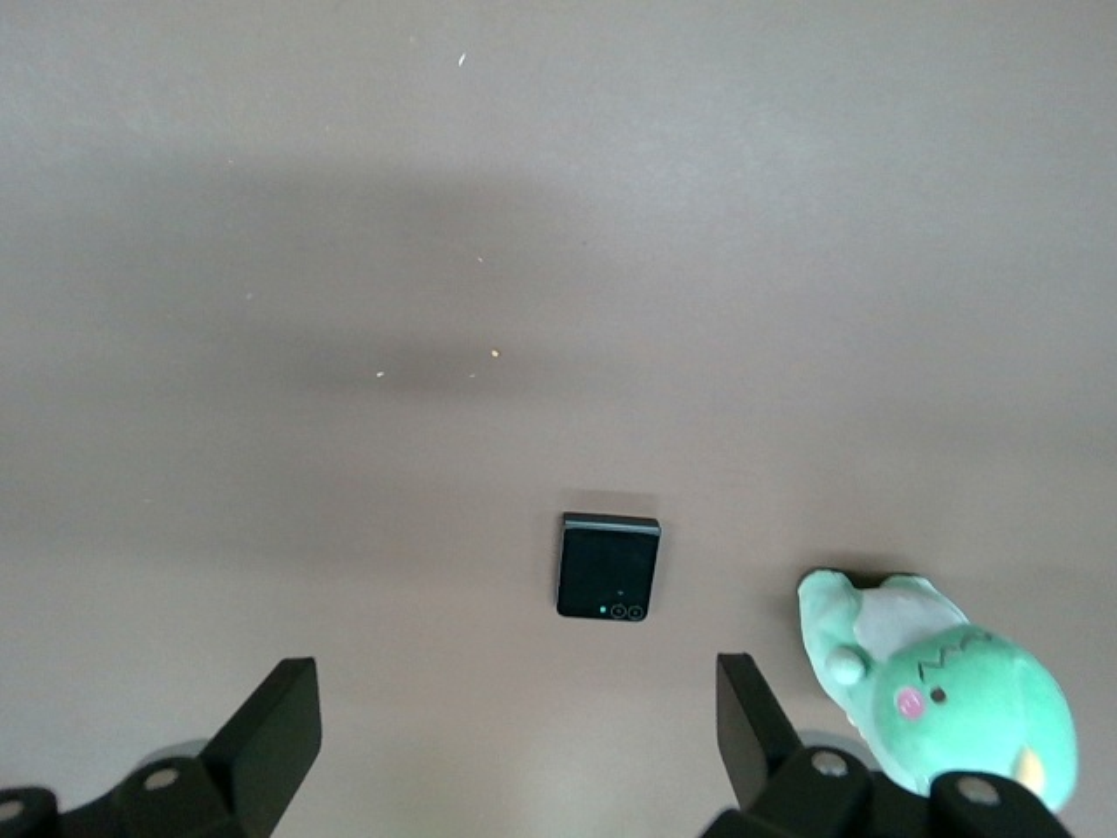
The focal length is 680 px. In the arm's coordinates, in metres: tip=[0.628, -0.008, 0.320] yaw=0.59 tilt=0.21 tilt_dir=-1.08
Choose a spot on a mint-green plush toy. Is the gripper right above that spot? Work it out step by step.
Mint-green plush toy: pixel (932, 683)
Where the gripper would land: (550, 362)
Offset right in the picture ≈ 0.217 m
Offset up in the picture ≈ -0.154 m
Picture right, in the arm's axes = (cos(yaw), sin(yaw)) = (cos(0.59), sin(0.59)) = (0.831, 0.556)
Picture up, in the arm's axes = (-sin(yaw), cos(yaw)) = (-0.556, 0.831)
Move = offset right * picture right + offset up * picture up = 0.217 * (0.831, 0.556) + (-0.154) * (-0.556, 0.831) = (0.266, -0.007) m
Goal = tip + move = (0.628, -0.008) + (0.266, -0.007) = (0.894, -0.015) m
Length of the move = sqrt(0.266^2 + (-0.007)^2) = 0.266 m
Lined up (within 0.02 m)? 0.266 >= 0.02, so no
